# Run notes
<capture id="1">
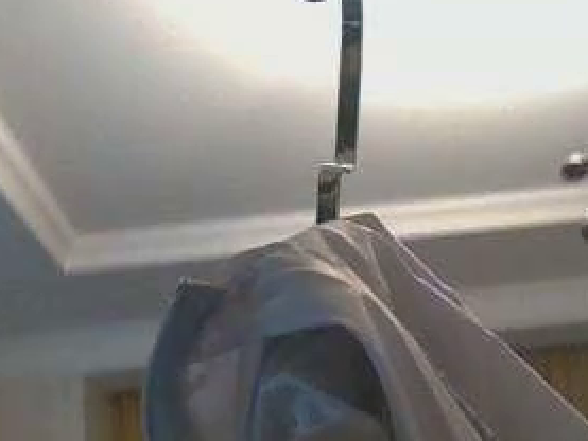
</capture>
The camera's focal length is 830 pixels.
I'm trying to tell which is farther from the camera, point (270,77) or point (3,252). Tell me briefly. Point (3,252), by depth.
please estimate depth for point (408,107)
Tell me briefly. Depth: 9.8 feet.
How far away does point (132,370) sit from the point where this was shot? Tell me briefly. Roughly 14.2 feet from the viewpoint.
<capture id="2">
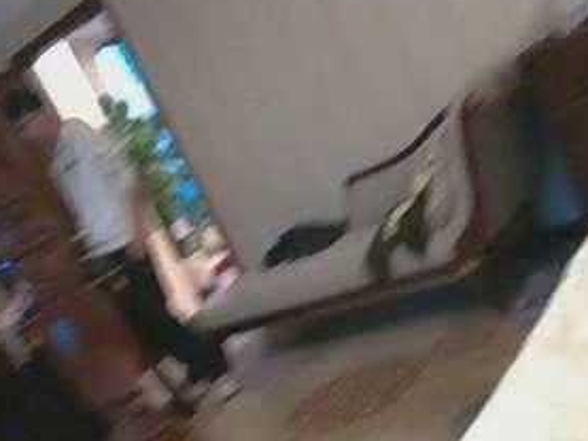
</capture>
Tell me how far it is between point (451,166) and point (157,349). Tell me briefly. About 5.5 feet.
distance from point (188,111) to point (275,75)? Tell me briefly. Roughly 2.1 feet in a straight line.
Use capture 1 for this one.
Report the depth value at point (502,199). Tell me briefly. Close to 12.4 feet.
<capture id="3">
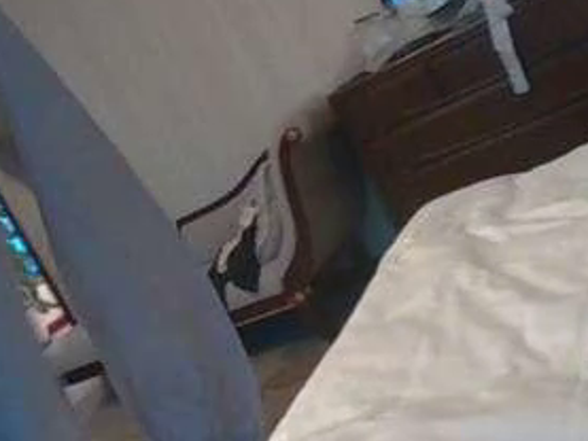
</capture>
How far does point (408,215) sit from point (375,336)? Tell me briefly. My estimate is 7.2 feet.
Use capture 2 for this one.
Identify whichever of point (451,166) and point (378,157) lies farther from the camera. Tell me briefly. That would be point (378,157).
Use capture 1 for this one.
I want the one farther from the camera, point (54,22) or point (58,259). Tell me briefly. Point (58,259), it's more distant.
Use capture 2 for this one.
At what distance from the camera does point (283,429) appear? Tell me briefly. Maybe 10.4 feet.
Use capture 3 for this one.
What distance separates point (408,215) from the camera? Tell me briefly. Approximately 11.0 feet.
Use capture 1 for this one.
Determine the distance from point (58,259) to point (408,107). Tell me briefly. Around 5.4 feet, point to point.
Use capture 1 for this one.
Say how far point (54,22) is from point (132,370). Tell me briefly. Somewhere around 7.7 feet.
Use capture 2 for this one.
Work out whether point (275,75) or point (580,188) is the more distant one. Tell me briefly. Point (275,75) is further.
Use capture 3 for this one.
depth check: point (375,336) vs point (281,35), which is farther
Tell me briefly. Point (281,35).
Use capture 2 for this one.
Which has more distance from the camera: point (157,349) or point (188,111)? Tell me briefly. The more distant is point (188,111).
